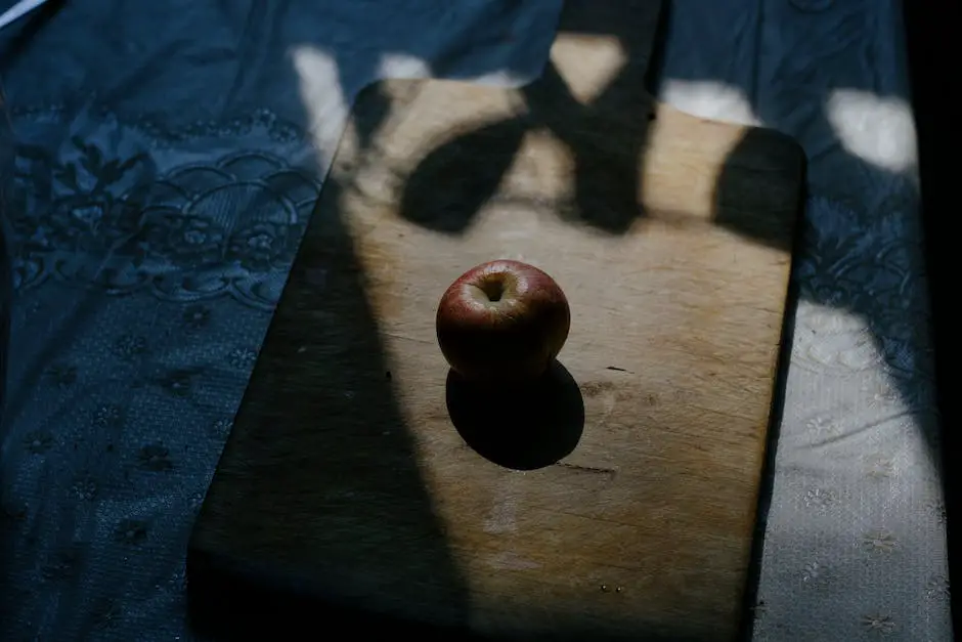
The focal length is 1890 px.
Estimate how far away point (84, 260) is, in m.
1.17
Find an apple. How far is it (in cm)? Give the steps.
Pixel: (503, 323)
Opposite edges: (438, 341), (567, 304)
Size in pixels = √((567 - 438)² + (341 - 304)²) = 134 px
True size ≈ 7.3 cm
Depth = focal length · true size / size in pixels = 1890 · 7.3 / 134 = 103.0 cm
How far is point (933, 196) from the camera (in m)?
1.36
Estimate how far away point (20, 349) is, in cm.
111.5
